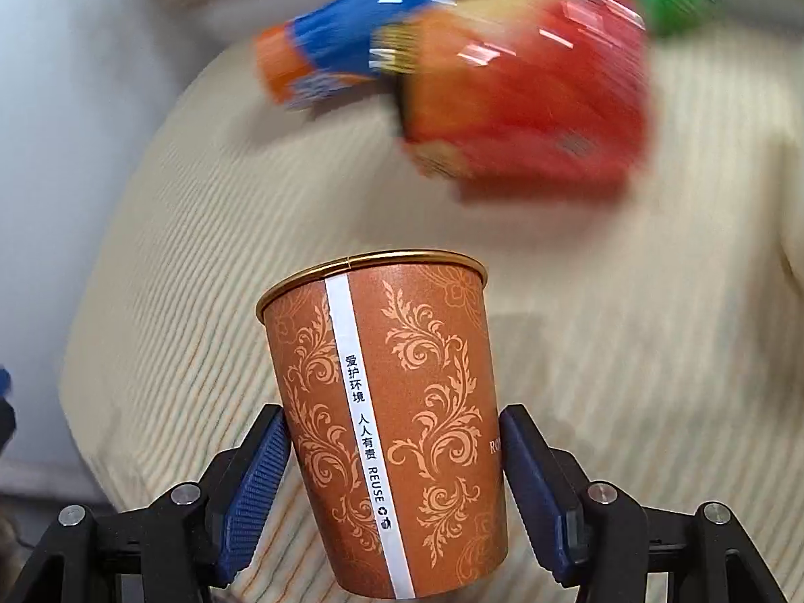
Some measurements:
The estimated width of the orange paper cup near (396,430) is 0.050 m.
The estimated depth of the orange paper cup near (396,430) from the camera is 0.084 m.
